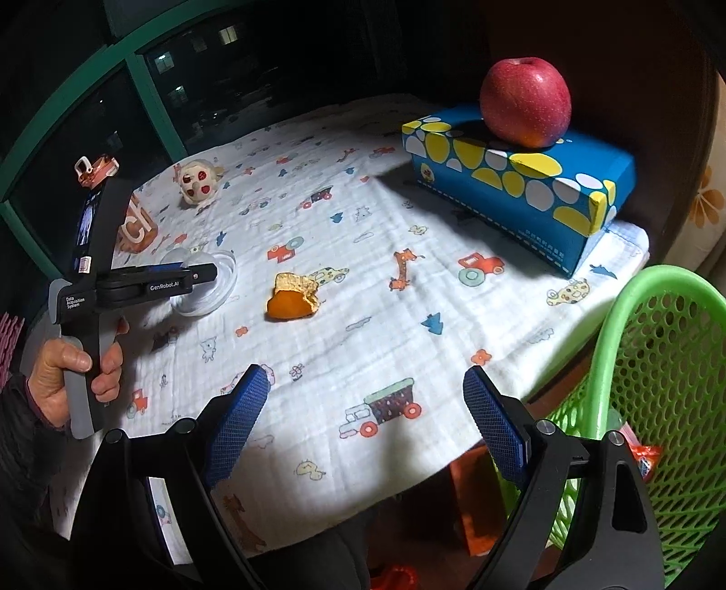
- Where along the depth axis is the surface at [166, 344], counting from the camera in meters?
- 0.252 meters
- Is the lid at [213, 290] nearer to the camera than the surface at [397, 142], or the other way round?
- The lid at [213, 290]
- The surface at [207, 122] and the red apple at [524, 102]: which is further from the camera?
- The surface at [207, 122]
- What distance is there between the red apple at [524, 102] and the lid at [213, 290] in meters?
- 0.334 meters
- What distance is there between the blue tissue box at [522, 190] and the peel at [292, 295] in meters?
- 0.203 meters
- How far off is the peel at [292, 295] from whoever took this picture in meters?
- 0.224 meters
